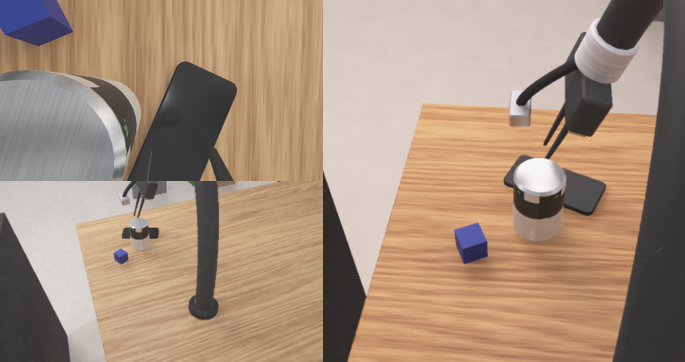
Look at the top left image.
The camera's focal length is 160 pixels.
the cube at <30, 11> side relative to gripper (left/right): Left.
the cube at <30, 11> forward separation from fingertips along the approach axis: 68 millimeters.
